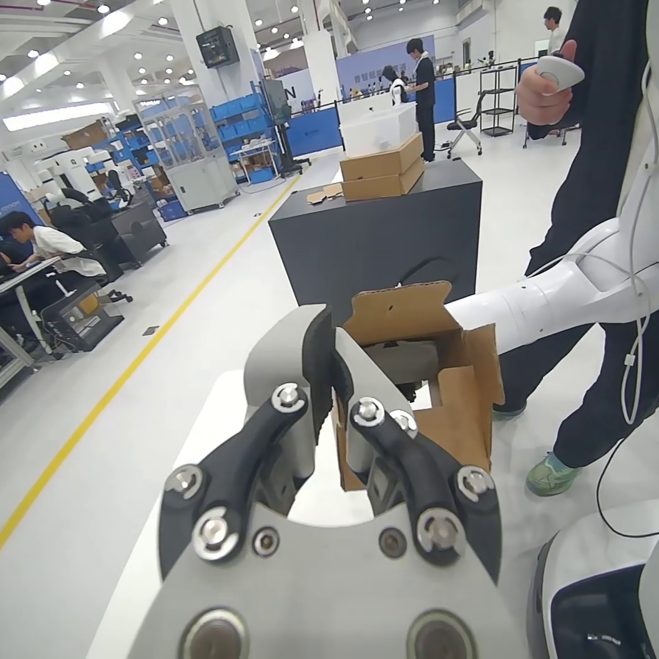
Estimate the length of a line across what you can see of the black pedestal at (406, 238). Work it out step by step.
Physical span ≈ 70.7 cm
Opposite edges: (283, 264), (479, 224)
Span in pixels = √((479 − 283)² + (264 − 224)²) = 200 px
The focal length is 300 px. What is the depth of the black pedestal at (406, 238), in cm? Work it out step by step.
Distance = focal length × physical span / span in pixels = 300 × 70.7 / 200 = 106.0 cm
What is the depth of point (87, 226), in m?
3.171
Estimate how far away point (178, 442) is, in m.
1.505
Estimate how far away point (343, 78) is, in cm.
588.5
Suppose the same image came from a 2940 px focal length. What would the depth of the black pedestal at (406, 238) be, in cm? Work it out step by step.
Distance = focal length × physical span / span in pixels = 2940 × 70.7 / 200 = 1039.3 cm
